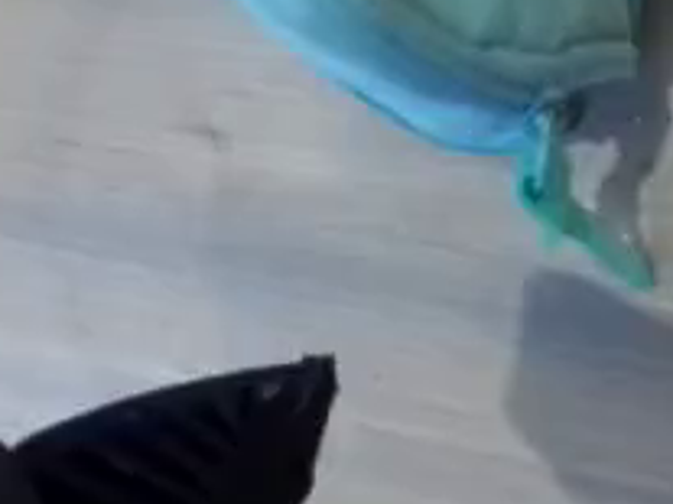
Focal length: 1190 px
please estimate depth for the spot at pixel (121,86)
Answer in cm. Around 34.5 centimetres.
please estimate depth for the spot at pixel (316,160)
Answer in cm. Around 31.8 centimetres.
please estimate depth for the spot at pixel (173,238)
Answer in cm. Around 34.3 centimetres.
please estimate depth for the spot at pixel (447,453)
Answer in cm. Around 31.0 centimetres.
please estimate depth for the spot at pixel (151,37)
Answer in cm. Around 33.8 centimetres.
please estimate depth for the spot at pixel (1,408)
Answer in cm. Around 38.3 centimetres.
